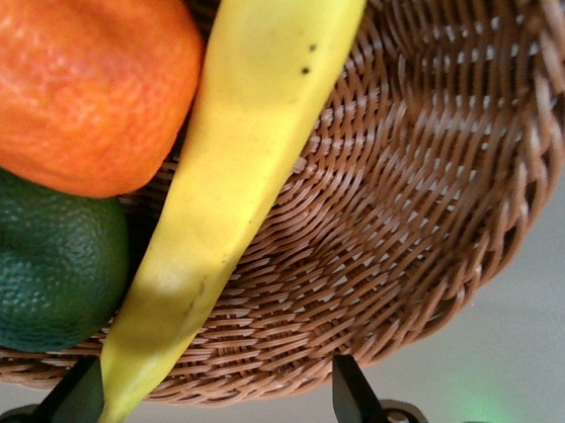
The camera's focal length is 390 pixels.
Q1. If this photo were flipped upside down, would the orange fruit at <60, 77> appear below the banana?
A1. yes

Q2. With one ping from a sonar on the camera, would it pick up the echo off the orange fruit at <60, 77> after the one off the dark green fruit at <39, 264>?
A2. no

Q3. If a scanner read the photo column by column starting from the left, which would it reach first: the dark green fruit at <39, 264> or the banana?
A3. the dark green fruit

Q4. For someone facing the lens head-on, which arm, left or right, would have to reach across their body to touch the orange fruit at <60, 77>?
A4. left

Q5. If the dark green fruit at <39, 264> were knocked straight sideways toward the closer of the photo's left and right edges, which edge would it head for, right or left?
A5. left

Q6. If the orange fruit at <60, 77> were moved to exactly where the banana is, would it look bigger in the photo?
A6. no

